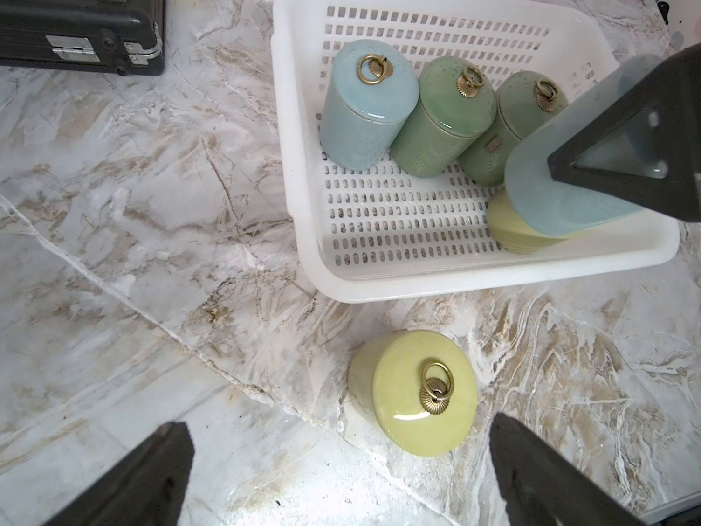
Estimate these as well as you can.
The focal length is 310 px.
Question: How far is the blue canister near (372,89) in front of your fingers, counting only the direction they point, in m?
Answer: 0.224 metres

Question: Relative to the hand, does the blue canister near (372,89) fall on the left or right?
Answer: right

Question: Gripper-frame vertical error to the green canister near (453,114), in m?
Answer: 0.067 metres up

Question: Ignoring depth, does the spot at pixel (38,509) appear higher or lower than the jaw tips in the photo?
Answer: lower

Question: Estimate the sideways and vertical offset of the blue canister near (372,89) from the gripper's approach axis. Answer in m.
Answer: 0.025 metres right and 0.086 metres up

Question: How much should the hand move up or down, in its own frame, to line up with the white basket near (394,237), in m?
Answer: 0.047 metres down

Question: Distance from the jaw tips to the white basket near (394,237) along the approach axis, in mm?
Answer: 244 millimetres

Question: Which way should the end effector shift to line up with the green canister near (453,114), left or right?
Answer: right

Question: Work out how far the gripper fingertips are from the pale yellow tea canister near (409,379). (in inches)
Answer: 5.1 inches

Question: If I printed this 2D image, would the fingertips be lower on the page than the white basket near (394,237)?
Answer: yes

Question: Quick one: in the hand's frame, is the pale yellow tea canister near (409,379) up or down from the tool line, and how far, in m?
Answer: 0.077 metres down

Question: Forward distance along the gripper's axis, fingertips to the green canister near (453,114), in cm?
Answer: 23.5 centimetres

